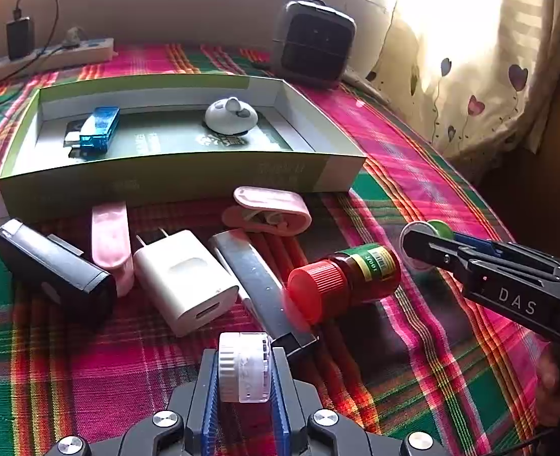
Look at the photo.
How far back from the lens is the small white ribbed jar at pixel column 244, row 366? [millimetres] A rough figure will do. Approx. 96 millimeters
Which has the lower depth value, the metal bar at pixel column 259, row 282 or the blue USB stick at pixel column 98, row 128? The metal bar
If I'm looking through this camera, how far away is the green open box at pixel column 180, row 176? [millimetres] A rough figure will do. Approx. 168 millimeters
